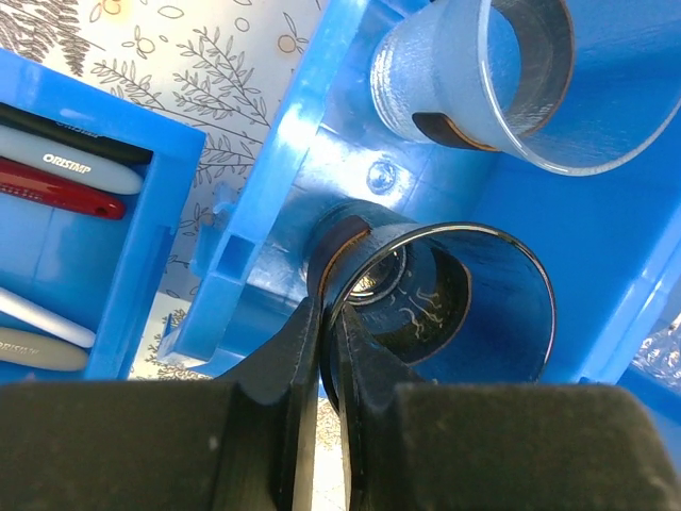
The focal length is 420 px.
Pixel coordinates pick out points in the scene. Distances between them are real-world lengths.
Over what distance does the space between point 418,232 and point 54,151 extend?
161 millimetres

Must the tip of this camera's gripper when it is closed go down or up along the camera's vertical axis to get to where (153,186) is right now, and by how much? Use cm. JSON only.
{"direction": "up", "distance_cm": 4.5}

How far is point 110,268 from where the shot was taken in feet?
0.68

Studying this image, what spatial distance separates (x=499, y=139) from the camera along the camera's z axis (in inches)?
5.26

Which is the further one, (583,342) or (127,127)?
(583,342)

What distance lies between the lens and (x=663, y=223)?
0.15m

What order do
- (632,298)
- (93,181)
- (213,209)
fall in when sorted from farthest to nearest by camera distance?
(213,209) > (93,181) > (632,298)

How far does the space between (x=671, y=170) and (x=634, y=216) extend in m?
0.02

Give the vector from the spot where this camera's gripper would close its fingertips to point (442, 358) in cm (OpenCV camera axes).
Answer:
(4.8, 2.4, 2.8)

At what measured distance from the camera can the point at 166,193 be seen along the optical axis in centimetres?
15.5

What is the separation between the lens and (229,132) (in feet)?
0.68

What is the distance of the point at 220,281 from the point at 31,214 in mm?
137

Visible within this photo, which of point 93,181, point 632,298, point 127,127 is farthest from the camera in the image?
point 93,181

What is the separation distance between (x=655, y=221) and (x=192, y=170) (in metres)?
0.17

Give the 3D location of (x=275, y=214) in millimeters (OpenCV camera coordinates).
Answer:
(-15, -12, 111)

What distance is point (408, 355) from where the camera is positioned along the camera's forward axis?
0.19m

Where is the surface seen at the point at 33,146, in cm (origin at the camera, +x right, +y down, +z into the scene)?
(-12.8, -4.8, 17.6)

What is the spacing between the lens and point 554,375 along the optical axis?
0.17m

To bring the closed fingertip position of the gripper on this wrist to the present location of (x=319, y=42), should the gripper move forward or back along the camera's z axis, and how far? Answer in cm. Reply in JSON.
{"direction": "back", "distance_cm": 4.5}

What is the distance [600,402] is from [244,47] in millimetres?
211

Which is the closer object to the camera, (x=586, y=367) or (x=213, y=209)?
(x=586, y=367)

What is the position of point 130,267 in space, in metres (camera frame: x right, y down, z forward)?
(-0.078, 0.003, 0.161)

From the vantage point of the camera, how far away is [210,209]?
0.22 meters

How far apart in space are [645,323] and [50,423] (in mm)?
192

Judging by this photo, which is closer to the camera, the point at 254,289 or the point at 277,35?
the point at 277,35

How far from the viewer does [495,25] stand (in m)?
0.18

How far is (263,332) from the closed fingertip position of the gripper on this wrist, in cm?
6.8
